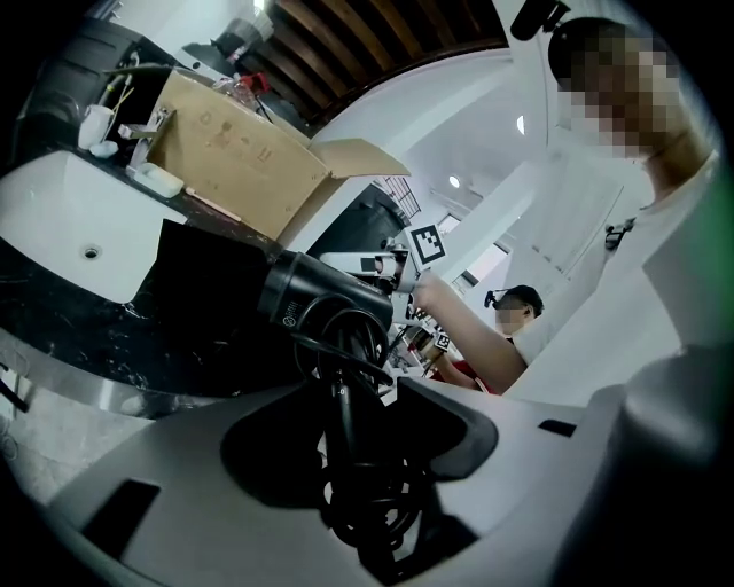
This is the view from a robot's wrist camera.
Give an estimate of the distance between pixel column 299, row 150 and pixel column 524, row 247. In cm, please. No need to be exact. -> approximately 529 cm
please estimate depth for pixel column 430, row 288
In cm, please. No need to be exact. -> approximately 28 cm
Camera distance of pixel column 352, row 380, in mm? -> approximately 94 mm
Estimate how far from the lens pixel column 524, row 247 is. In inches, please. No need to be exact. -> approximately 135 in
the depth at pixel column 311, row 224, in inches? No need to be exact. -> approximately 30 in
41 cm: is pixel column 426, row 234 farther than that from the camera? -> no
